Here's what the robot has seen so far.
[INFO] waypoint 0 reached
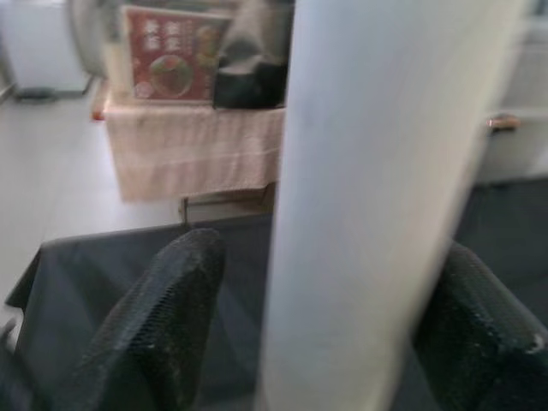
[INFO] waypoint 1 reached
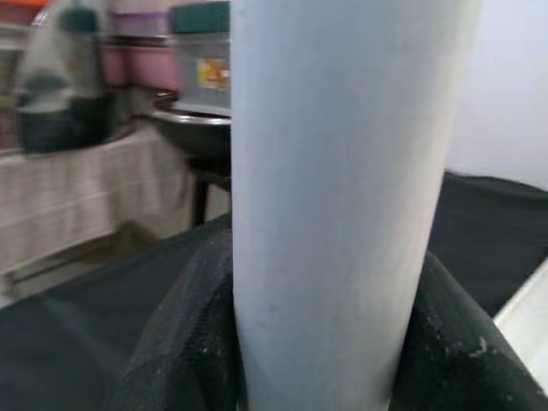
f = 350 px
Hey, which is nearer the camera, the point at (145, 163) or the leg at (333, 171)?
the leg at (333, 171)
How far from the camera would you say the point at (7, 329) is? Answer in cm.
roughly 24.7 centimetres
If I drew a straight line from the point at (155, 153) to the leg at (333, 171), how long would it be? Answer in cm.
roughly 94.7 centimetres
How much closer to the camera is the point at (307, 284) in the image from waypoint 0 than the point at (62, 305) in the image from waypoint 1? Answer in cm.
20.7 centimetres
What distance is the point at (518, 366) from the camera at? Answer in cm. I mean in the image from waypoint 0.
roughly 5.8 centimetres
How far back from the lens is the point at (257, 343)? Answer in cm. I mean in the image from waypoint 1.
roughly 6.3 centimetres
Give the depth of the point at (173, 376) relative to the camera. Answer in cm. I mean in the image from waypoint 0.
roughly 6.2 centimetres
